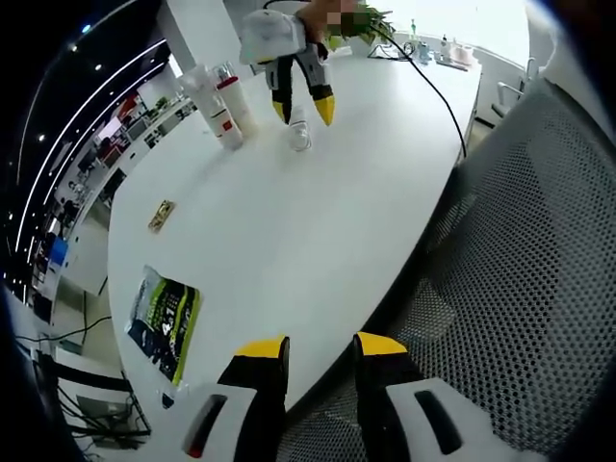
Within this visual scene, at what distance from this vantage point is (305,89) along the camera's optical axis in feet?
1.44

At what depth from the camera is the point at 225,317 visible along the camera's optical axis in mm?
168

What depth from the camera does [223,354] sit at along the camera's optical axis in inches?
5.86

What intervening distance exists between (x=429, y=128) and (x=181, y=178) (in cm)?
47.1

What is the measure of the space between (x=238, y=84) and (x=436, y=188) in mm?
362

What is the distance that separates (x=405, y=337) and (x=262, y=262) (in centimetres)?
14.3

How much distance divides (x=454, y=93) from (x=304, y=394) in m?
0.63

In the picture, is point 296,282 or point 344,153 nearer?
point 296,282

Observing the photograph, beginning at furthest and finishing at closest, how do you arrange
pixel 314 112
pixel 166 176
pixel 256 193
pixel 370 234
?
pixel 166 176, pixel 314 112, pixel 256 193, pixel 370 234

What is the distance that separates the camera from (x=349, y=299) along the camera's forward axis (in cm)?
15.2

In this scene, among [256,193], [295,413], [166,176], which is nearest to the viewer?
[295,413]

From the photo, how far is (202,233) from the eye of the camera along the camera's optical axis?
0.763 ft

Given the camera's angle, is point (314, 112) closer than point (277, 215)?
No

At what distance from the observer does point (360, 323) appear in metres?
0.14

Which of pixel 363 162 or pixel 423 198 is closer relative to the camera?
pixel 423 198

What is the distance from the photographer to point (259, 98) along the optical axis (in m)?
0.49

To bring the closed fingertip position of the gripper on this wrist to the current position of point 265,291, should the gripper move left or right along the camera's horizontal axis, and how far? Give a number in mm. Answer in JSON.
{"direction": "left", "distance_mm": 44}

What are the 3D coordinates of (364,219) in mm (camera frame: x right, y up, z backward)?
(43, 21, -185)

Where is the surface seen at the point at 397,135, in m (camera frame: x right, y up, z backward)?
(0.112, 0.153, -0.245)

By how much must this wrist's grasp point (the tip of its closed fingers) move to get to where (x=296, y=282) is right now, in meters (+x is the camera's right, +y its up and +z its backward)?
(-0.015, 0.017, -0.045)

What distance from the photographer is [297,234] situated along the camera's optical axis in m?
0.20

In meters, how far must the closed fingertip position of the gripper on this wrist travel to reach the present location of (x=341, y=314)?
0.03

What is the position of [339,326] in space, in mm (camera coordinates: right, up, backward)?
(16, -63, -143)

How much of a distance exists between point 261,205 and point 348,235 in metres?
0.11

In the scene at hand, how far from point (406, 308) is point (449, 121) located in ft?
1.04

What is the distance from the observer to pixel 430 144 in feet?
0.73

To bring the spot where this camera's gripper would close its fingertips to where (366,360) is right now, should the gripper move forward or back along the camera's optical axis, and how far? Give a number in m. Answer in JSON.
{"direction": "back", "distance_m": 0.047}
